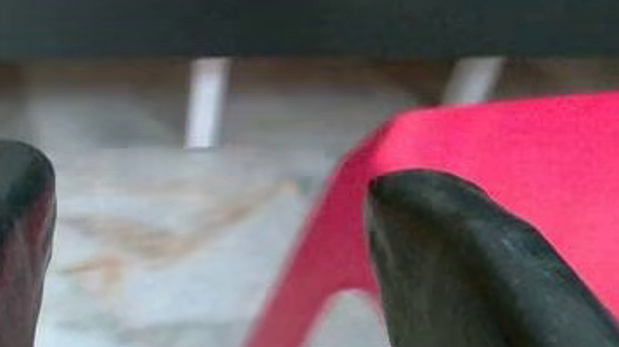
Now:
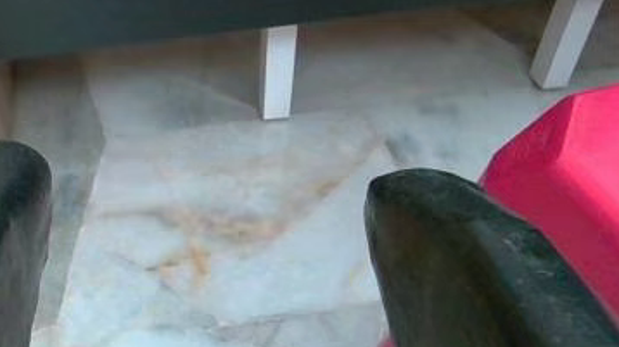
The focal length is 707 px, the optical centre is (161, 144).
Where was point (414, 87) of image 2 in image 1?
[327, 132]
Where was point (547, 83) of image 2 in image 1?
hidden
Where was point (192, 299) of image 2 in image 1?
[101, 303]
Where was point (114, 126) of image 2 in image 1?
[49, 139]
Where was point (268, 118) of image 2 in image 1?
[191, 146]
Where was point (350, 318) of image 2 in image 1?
[243, 330]
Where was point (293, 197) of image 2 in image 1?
[205, 219]
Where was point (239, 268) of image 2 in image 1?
[148, 278]
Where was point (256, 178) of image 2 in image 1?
[174, 199]
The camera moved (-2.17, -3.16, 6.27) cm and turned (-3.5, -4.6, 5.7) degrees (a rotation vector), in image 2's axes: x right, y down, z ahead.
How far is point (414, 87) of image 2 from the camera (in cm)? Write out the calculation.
Match in image 1: (327, 132)
Lens distortion: small
Without the rotation = (327, 132) rotated by (3.5, 4.6, -5.7) degrees = (385, 68)
Shift in x = 385 - 414 = -29 px
Pixels from centre = 385 - 161 = 224 px
Depth = (focal length * move right - pixels from centre * move ahead) / shift = (707 * (-2.17) - 224 * 6.27) / (-29) = (-1534.19 - 1404.48) / (-29) = -2938.67 / (-29) = 101.3 cm
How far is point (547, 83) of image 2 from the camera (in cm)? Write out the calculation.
Match in image 1: hidden, so can't triangulate
Depth ~ 96.3 cm
